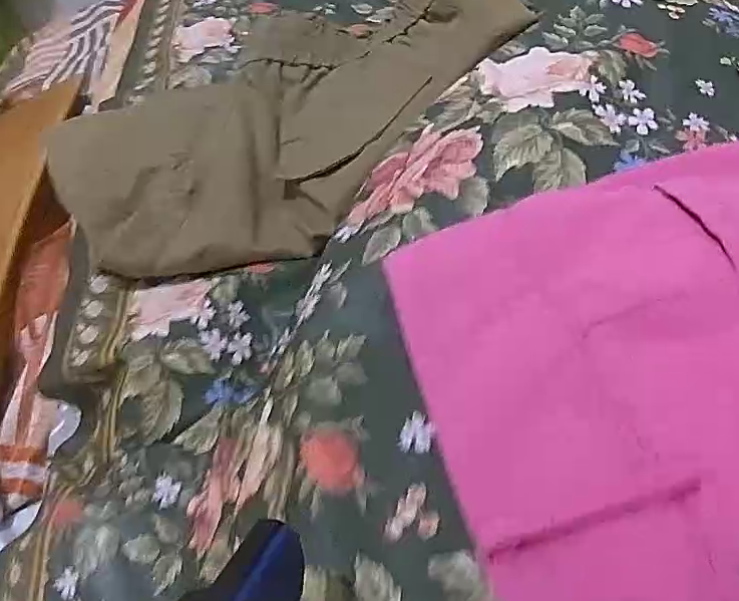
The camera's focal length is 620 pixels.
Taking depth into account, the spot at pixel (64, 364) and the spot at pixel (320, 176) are 7in apart.
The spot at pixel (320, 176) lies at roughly 14in from the camera.
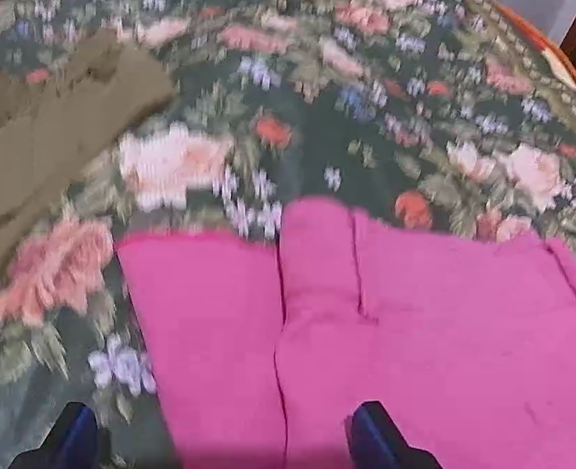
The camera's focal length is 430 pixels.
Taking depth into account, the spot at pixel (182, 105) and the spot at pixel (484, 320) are 7in apart.
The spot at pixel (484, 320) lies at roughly 7in from the camera.
